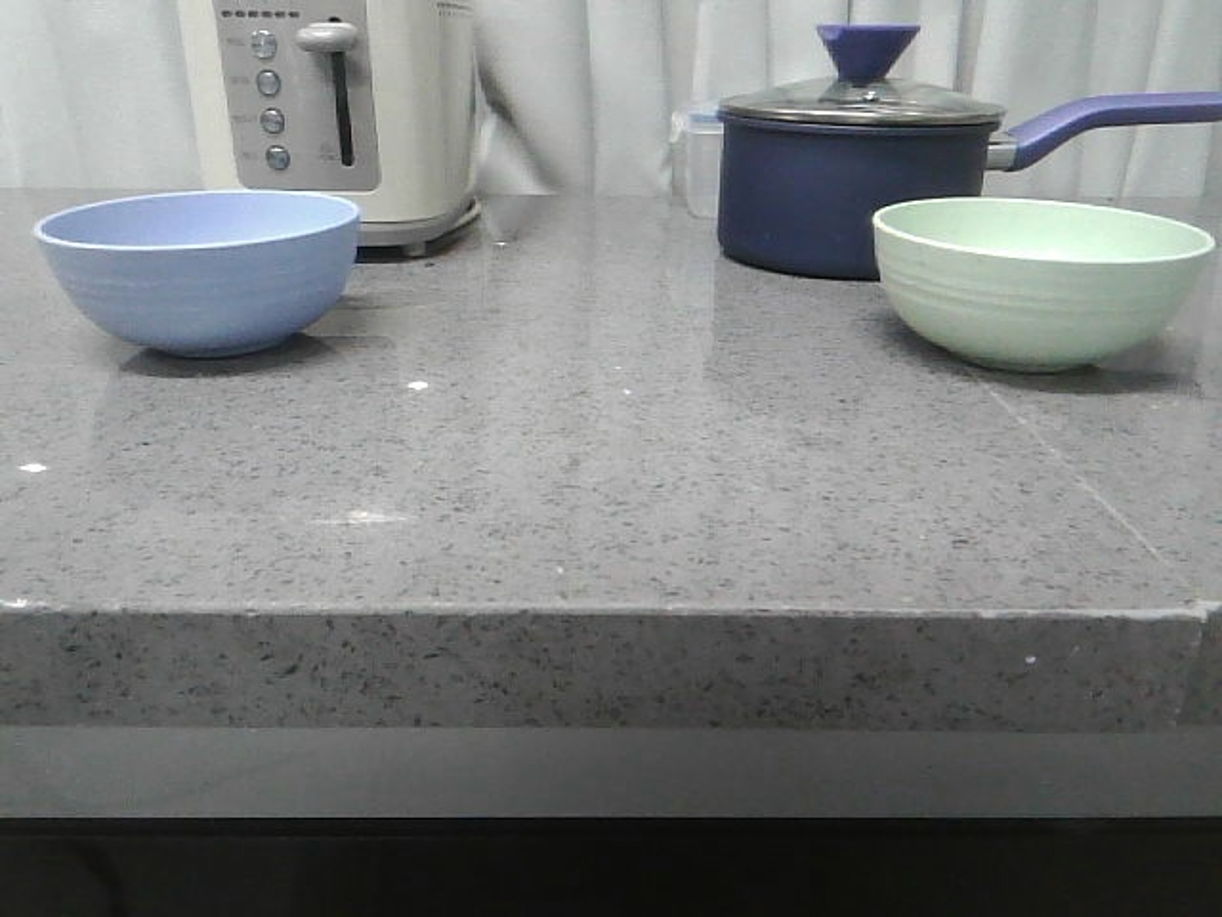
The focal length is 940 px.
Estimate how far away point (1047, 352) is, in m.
0.376
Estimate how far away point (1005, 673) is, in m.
0.250
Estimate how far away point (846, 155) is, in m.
0.518
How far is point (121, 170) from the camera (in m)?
0.828
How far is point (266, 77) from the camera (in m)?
0.534
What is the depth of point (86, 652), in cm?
24.8
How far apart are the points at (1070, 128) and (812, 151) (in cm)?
18.1
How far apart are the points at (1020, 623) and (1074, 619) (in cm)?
1.4
